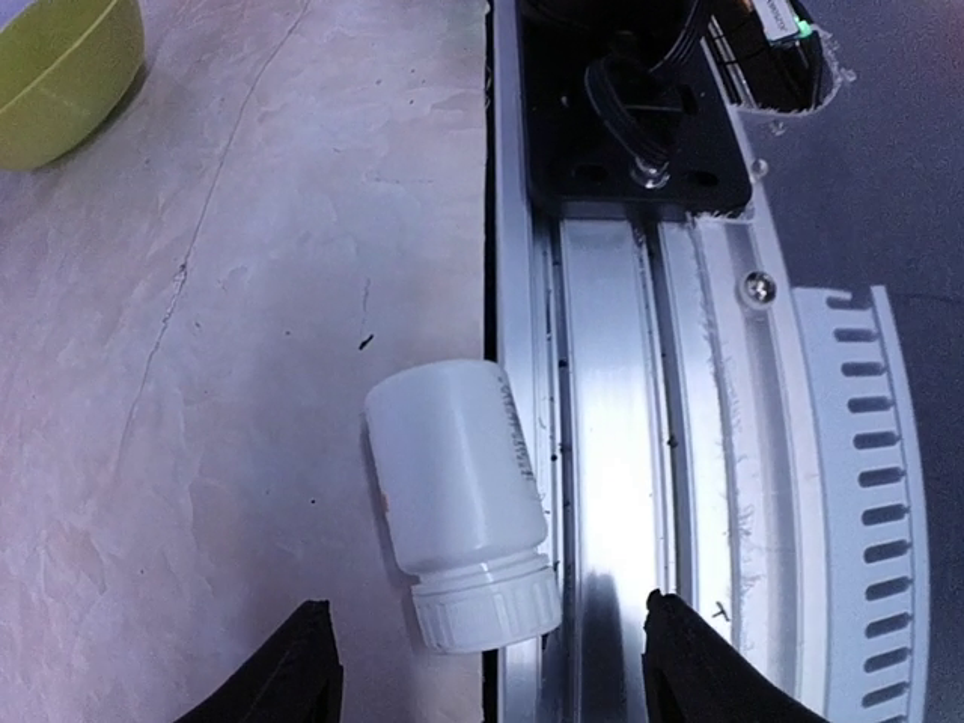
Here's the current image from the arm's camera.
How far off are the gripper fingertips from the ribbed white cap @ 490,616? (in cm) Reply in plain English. Measured at the fingertips, my distance to the ribbed white cap @ 490,616 is 0.2 cm.
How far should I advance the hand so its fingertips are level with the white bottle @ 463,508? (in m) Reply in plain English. Projected onto the approach axis, the distance from the fingertips to the white bottle @ 463,508 comes to 0.016 m.
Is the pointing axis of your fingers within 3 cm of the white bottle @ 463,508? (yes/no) yes
